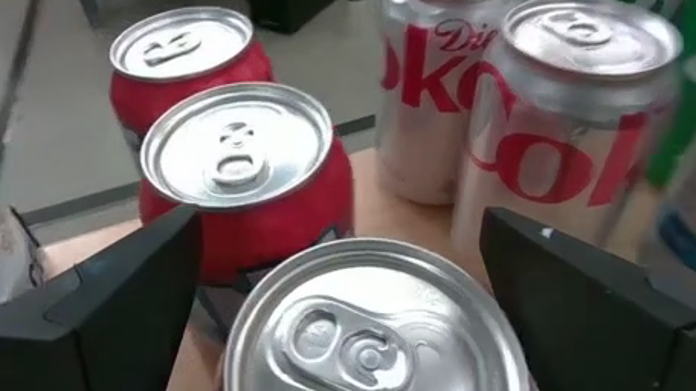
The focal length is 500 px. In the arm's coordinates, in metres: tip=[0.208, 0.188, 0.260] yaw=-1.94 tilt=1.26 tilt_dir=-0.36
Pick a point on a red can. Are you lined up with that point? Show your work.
Red can: at (373, 329)
Spot straight below the gripper: (343, 229)
Offset right in the picture ≈ 0.005 m
Offset up in the picture ≈ -0.023 m
Picture right, in the arm's axes = (cos(yaw), sin(yaw)) = (cos(-1.94), sin(-1.94)) = (-0.361, -0.933)
Picture up, in the arm's axes = (-sin(yaw), cos(yaw)) = (0.933, -0.361)
Move = offset right × picture right + offset up × picture up = 0.005 × (-0.361, -0.933) + (-0.023) × (0.933, -0.361) = (-0.023, 0.004) m
Target = tip + move = (0.208, 0.188) + (-0.023, 0.004) = (0.185, 0.192) m
Length of the move = √((-0.023)² + 0.004²) = 0.023 m
Lined up (within 0.02 m)? 0.023 ≥ 0.02, so no
